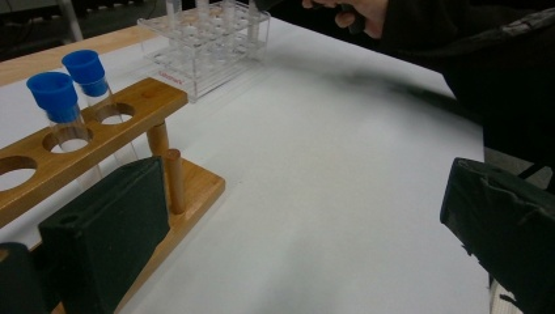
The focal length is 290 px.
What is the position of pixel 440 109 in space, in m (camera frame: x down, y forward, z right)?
(-0.070, 0.409, 0.236)

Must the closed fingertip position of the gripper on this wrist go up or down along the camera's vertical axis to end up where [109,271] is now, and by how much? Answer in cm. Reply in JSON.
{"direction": "down", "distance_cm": 1.8}

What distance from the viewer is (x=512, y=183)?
0.221ft

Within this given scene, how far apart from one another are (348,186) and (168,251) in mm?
167

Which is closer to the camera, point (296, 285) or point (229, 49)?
point (296, 285)

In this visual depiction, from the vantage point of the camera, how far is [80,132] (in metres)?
0.143

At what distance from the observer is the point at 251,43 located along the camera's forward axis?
0.403m

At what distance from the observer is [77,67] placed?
0.450 feet

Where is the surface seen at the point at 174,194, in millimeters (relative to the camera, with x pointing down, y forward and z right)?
(25, 191, -69)

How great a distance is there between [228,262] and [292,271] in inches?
1.82

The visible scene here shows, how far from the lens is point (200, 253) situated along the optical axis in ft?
0.667

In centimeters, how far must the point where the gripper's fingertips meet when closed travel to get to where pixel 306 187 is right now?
15.3

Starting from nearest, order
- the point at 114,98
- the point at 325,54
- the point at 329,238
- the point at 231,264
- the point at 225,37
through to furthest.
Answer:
the point at 114,98 < the point at 231,264 < the point at 329,238 < the point at 225,37 < the point at 325,54

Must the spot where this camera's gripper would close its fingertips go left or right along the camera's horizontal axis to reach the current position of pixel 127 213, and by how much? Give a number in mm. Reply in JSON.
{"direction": "left", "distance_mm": 46}

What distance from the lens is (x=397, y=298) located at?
199mm

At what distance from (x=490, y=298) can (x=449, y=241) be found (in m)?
0.048

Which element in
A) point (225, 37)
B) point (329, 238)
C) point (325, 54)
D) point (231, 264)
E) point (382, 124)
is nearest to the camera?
point (231, 264)

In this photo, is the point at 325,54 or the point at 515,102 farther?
the point at 325,54

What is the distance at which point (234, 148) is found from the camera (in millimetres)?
290

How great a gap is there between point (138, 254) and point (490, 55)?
1.310 feet

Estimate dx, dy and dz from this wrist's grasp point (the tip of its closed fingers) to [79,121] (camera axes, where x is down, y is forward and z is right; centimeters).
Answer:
(-2.5, 2.6, -10.8)

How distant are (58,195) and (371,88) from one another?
398 mm

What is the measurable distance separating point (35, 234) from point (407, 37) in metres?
0.408

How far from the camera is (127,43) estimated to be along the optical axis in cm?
46.8

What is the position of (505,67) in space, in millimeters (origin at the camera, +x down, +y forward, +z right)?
(-104, 324, 262)

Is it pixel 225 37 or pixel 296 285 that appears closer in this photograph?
pixel 296 285

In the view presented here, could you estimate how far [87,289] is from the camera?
0.059 metres
